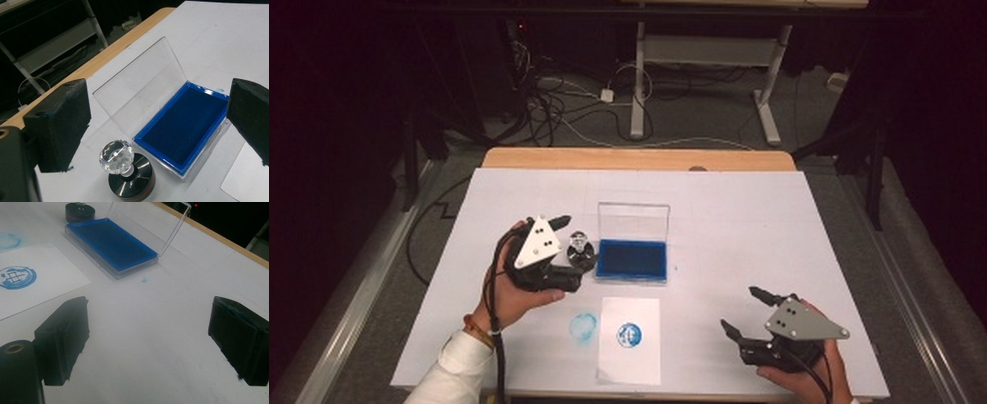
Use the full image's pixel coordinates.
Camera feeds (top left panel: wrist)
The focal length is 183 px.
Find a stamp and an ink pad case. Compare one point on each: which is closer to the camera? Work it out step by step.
Stamp: at (124, 167), depth ≈ 17.3 cm
Ink pad case: at (184, 126), depth ≈ 24.6 cm
Depths: 17.3 < 24.6
Closer to the camera: stamp
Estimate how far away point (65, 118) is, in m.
0.076
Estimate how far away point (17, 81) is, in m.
1.430
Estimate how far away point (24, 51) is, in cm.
139.5
